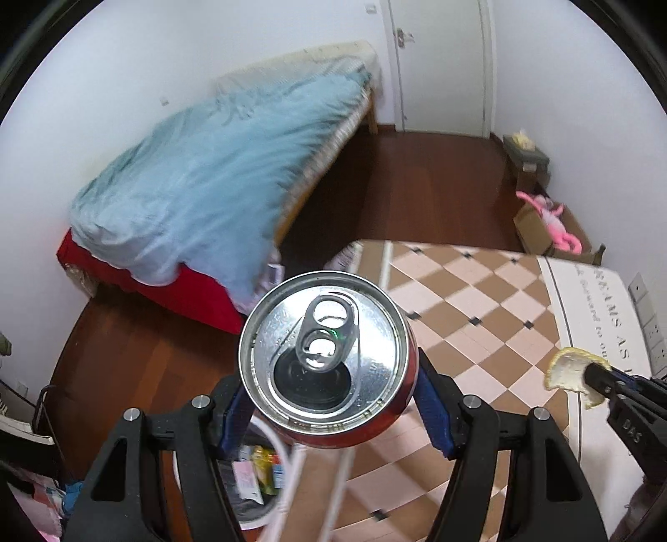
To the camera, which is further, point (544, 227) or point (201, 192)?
point (544, 227)

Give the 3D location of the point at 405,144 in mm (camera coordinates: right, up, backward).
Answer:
(580, 1153, -1832)

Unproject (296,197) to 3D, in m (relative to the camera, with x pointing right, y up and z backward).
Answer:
(-0.094, 0.204, -0.579)

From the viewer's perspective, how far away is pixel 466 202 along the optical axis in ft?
3.928

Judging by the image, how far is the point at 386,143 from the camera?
6.168 ft

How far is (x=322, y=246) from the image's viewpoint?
110.6 centimetres

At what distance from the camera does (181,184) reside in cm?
48.5

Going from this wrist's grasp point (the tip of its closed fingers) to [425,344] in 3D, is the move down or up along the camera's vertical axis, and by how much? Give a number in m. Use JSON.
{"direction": "down", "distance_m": 0.039}

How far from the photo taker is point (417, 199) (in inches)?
49.48

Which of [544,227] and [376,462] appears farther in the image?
[544,227]

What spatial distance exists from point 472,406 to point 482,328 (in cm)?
26.4

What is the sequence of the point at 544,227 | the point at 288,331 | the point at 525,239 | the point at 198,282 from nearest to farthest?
the point at 288,331
the point at 198,282
the point at 544,227
the point at 525,239

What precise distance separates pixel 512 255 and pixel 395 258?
0.208 metres

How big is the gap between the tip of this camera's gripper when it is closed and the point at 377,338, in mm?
57

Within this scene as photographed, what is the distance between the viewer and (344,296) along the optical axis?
0.082 m

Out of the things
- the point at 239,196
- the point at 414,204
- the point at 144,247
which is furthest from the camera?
the point at 414,204

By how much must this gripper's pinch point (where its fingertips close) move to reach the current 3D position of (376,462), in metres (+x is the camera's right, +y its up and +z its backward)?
(0.041, -0.147, -0.081)

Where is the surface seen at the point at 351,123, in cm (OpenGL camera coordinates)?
(7.5, 75.2, -103.1)

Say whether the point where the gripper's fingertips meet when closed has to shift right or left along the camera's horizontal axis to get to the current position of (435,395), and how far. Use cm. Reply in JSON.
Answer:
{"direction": "right", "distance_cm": 3.4}

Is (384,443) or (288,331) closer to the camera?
(288,331)

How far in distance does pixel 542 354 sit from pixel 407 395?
0.298 m

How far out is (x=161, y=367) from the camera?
0.811 metres

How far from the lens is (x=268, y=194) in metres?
0.455

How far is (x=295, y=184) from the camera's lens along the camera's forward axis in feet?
1.774

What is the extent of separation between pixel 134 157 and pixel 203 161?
1.235 metres

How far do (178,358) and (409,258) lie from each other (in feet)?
3.017

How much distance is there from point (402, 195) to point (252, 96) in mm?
1310
